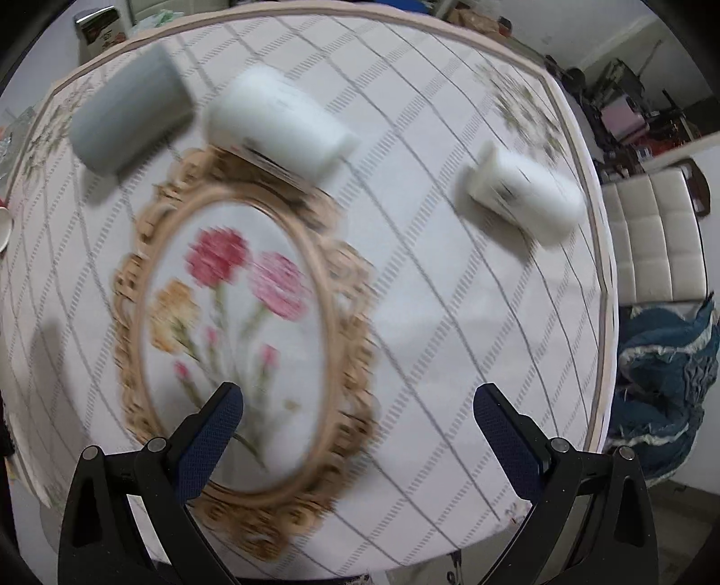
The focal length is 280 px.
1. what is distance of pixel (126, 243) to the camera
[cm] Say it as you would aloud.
Sixteen centimetres
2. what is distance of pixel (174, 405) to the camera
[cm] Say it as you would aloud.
Seventeen centimetres
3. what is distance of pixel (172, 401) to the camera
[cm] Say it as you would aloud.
Seventeen centimetres
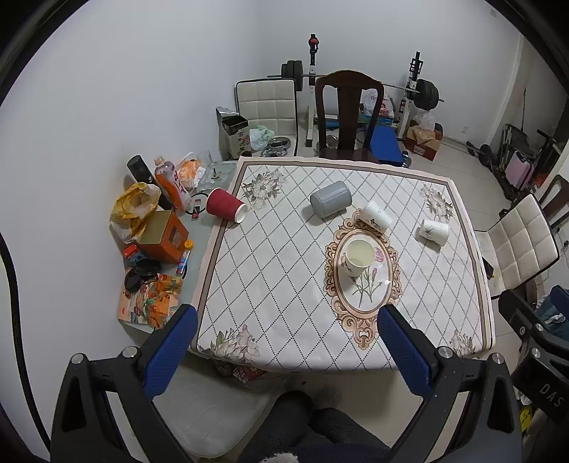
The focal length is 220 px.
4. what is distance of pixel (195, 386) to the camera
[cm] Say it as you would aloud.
Fifty-five centimetres
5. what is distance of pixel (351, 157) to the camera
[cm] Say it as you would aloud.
One hundred thirty-one centimetres
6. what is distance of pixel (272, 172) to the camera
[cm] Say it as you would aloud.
Seventy-seven centimetres
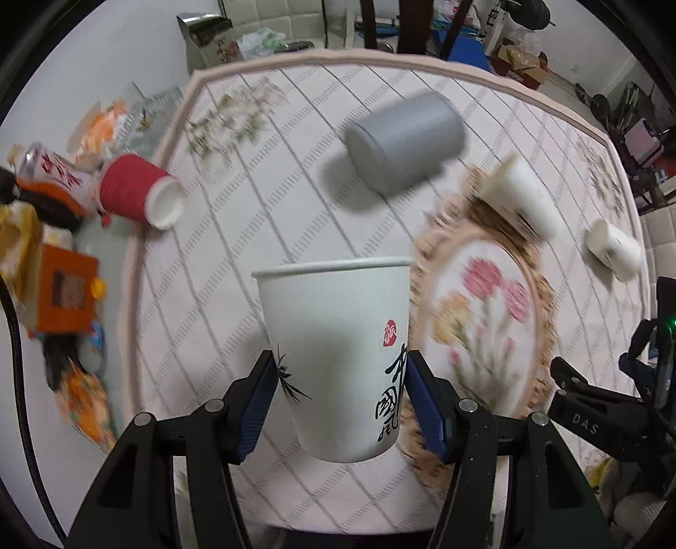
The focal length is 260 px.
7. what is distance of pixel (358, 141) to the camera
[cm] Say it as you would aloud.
Twenty centimetres
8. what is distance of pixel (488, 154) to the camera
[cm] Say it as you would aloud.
Twenty-six centimetres
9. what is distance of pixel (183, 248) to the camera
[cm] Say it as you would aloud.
Twenty-six centimetres
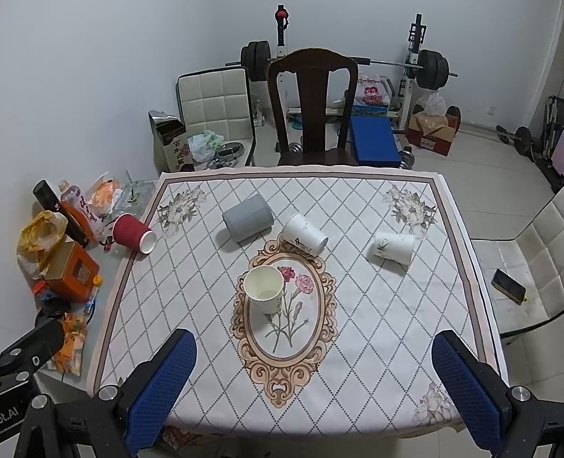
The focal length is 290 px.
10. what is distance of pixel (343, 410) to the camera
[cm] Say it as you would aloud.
Forty-two centimetres
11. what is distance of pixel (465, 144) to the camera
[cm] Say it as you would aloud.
Two hundred nineteen centimetres
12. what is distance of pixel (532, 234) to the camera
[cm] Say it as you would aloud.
Eighty-three centimetres
